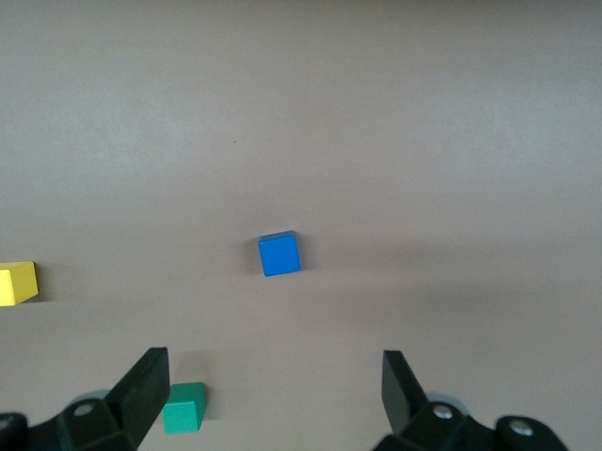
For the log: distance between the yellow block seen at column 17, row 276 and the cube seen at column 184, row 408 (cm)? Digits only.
29.1

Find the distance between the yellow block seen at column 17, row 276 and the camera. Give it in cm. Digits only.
48.5

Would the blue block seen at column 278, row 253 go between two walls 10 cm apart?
Yes

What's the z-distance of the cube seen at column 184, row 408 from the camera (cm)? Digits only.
51.8

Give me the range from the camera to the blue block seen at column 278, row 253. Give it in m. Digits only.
0.491

